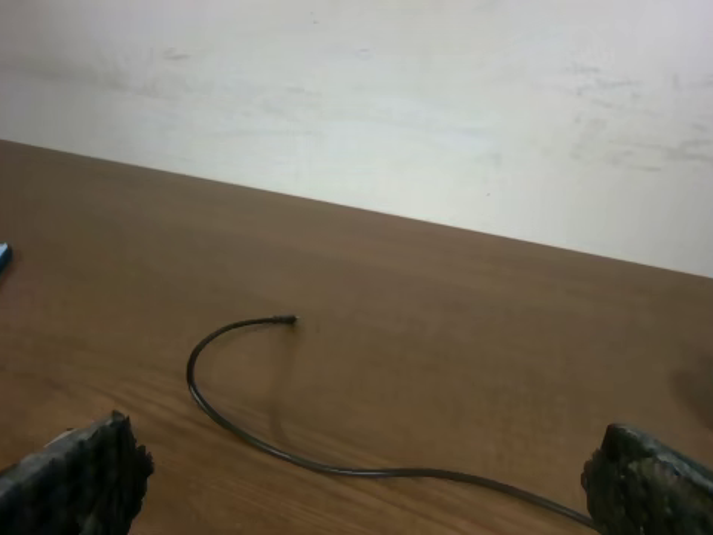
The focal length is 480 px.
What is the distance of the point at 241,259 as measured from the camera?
0.530m

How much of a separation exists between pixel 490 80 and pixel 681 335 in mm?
332

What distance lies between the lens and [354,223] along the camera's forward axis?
0.631 meters

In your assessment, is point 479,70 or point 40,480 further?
point 479,70

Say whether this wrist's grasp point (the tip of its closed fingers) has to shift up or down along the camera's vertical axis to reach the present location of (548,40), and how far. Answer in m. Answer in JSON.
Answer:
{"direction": "up", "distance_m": 0.277}

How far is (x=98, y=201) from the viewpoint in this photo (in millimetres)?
653

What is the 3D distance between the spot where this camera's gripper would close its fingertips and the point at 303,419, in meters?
0.249

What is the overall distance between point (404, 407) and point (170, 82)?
0.594 meters

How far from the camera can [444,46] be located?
1.794 ft

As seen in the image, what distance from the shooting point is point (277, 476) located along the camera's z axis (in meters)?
0.291

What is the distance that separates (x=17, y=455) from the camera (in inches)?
11.64

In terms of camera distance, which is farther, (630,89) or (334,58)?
(334,58)

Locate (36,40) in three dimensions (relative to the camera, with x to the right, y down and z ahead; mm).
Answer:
(-495, -351, 754)

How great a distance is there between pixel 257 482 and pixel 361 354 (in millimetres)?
138

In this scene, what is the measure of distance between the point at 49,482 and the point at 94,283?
451 millimetres

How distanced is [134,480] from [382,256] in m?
0.466

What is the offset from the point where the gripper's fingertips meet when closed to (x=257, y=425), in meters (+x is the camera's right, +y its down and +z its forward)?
(-0.069, 0.072, 0.230)

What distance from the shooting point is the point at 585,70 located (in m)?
0.506

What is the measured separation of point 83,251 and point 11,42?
48.8 centimetres

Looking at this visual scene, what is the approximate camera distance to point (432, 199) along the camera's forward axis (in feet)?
2.077

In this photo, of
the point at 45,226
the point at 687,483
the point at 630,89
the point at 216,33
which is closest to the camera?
the point at 687,483

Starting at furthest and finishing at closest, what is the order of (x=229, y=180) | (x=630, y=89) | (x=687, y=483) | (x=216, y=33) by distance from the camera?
(x=229, y=180) → (x=216, y=33) → (x=630, y=89) → (x=687, y=483)

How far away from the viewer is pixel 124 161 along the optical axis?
2.612ft

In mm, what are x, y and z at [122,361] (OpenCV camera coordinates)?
(-180, 73, 376)

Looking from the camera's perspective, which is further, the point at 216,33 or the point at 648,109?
the point at 216,33

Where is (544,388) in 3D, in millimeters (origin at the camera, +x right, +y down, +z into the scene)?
(146, 94, 369)

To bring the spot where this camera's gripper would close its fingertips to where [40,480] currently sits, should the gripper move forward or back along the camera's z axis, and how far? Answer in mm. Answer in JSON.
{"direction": "back", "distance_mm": 23}
